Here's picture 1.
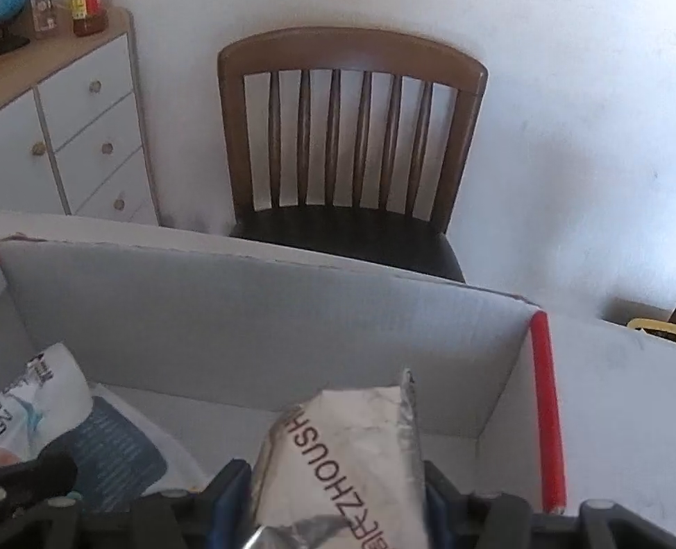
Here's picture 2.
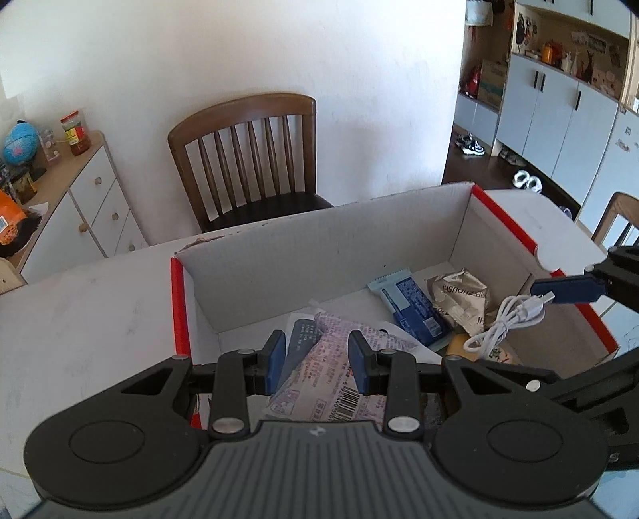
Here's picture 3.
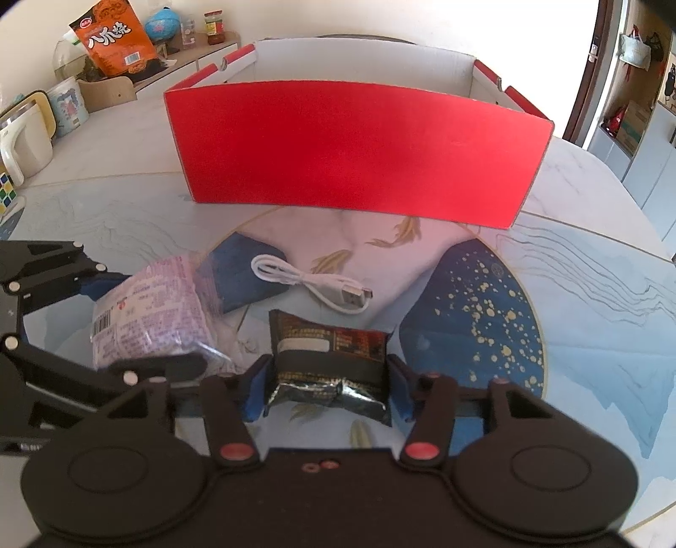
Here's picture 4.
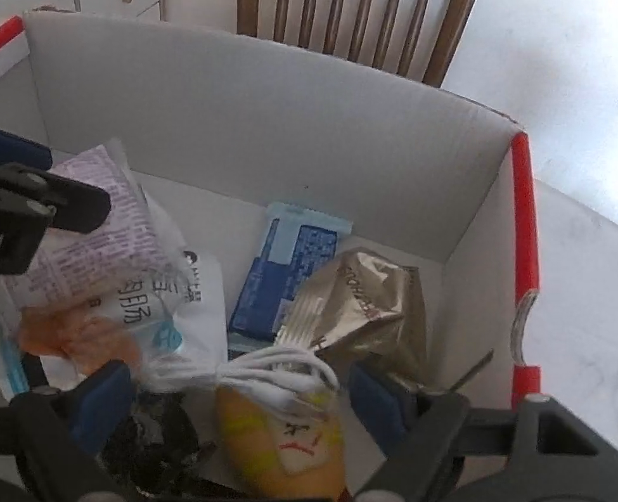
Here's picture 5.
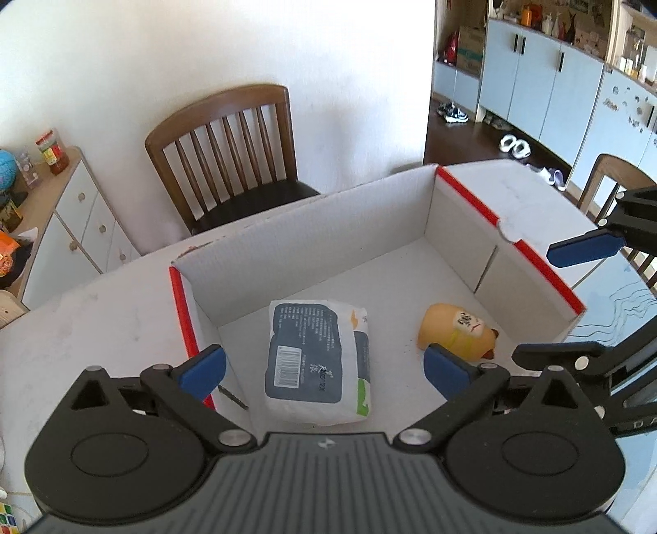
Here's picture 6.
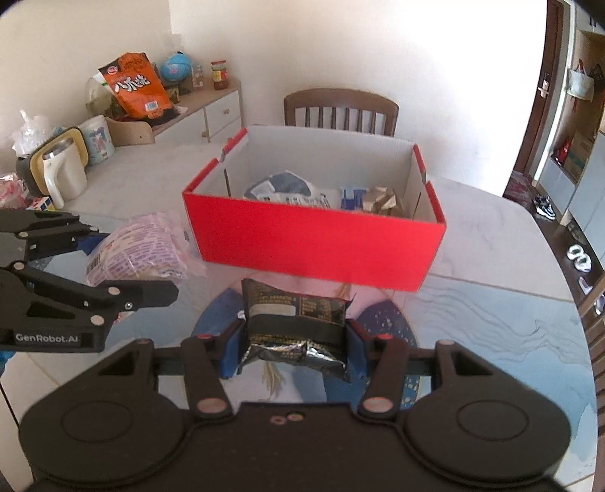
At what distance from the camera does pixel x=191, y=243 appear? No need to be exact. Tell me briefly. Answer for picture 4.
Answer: Measured from the camera, pixel x=191, y=243 is 26 cm away.
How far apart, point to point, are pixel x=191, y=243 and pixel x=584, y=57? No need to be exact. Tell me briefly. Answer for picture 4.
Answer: Between pixel x=191, y=243 and pixel x=584, y=57, the distance is 94 cm.
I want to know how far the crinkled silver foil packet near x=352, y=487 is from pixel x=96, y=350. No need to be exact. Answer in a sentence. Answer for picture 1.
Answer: Going straight from the crinkled silver foil packet near x=352, y=487 to pixel x=96, y=350 covers 22 cm.
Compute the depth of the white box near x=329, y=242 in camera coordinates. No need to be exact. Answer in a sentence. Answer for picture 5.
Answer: By my estimate, the white box near x=329, y=242 is 31 cm from the camera.
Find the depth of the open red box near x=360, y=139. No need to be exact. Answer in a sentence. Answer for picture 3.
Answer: Seen from the camera, the open red box near x=360, y=139 lies at a depth of 19 cm.
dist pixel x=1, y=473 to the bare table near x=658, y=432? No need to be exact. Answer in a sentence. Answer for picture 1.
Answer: Pixel x=1, y=473 and the bare table near x=658, y=432 sit about 36 cm from each other.
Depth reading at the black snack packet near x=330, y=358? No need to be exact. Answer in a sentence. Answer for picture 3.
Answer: Measured from the camera, the black snack packet near x=330, y=358 is 13 cm away.
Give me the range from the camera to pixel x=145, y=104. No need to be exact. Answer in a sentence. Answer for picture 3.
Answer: By my estimate, pixel x=145, y=104 is 48 cm from the camera.
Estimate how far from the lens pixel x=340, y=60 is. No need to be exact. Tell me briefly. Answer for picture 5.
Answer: Pixel x=340, y=60 sits 84 cm from the camera.
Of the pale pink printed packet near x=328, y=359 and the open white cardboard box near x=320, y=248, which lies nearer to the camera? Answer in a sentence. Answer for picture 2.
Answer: Of the pale pink printed packet near x=328, y=359 and the open white cardboard box near x=320, y=248, nearest the camera position is the pale pink printed packet.
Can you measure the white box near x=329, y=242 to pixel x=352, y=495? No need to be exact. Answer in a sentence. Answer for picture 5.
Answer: The distance separating the white box near x=329, y=242 and pixel x=352, y=495 is roughly 27 cm.
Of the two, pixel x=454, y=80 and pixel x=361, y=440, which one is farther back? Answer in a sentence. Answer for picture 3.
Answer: Of pixel x=454, y=80 and pixel x=361, y=440, the one sitting further away is pixel x=454, y=80.
